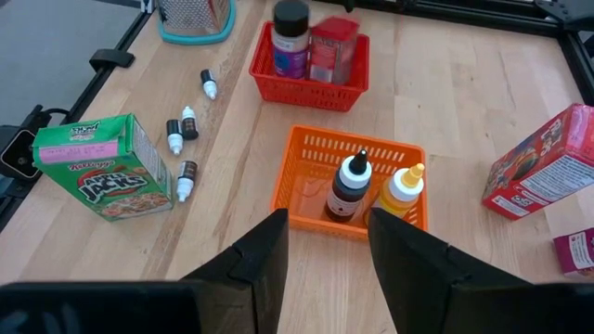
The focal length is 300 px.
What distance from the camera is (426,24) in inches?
21.49

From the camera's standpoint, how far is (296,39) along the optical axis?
35.6 cm

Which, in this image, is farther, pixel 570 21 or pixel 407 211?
pixel 570 21

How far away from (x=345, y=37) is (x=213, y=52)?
0.740 feet

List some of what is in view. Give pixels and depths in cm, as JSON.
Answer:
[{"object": "red carton", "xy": [331, 46], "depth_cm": 36.5}]

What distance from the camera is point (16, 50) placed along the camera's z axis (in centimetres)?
158.7

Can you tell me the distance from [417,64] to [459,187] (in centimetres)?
22.5

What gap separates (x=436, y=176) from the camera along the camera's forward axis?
385 millimetres

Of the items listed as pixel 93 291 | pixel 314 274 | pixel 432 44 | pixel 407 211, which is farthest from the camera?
pixel 432 44

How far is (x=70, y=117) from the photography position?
1.308 ft

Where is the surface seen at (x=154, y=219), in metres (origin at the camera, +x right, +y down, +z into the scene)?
(-0.161, 0.056, 0.335)

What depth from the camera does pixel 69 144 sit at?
231 millimetres

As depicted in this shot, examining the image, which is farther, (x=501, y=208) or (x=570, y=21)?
(x=570, y=21)

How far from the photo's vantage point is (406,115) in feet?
1.420

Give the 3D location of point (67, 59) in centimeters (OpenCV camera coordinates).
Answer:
(-122.6, -58.2, 158.0)

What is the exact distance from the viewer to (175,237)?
32.6 centimetres

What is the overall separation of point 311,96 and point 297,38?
3.06 inches

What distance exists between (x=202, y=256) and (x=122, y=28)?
1912mm
